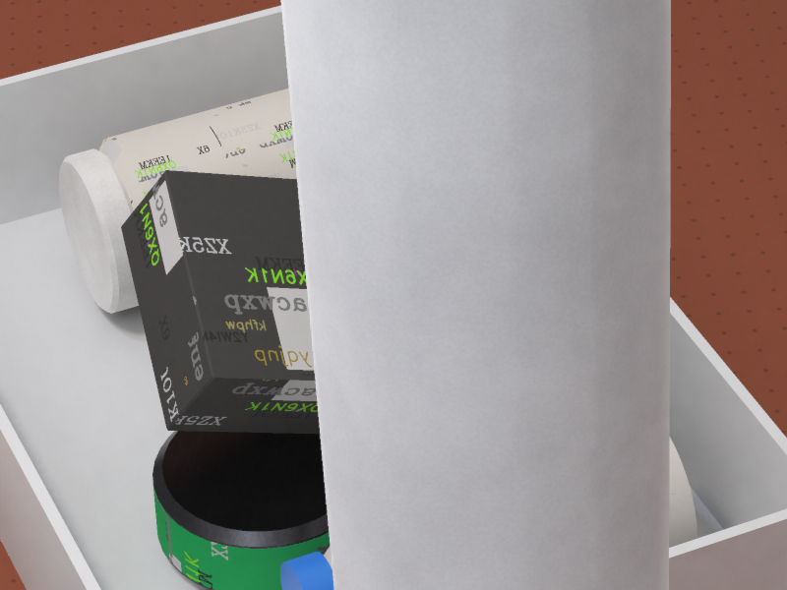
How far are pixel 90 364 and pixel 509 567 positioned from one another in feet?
2.094

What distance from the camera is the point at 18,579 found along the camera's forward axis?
4.073 ft

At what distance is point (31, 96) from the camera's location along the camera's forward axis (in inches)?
54.21

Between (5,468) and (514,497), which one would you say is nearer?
(514,497)

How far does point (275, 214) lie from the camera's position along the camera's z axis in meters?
1.223

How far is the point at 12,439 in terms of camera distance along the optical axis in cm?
119.2

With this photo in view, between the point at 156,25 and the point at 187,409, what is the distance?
388 mm

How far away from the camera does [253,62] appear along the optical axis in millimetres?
1416

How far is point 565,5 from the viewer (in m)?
0.625

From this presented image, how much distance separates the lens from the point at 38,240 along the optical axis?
1.401 m

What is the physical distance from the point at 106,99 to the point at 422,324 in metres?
0.738

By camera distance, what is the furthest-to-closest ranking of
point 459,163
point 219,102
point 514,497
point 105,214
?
point 219,102 → point 105,214 → point 514,497 → point 459,163

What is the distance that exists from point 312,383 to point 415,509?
1.584 feet

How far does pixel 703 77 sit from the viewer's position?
1492 mm

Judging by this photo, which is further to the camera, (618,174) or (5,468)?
(5,468)

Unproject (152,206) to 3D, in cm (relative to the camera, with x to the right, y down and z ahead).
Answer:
(-9.0, -3.3, 121.4)

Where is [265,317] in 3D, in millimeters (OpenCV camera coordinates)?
(-47, 8, 1195)

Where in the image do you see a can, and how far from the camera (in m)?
(239, 505), 1.216 m
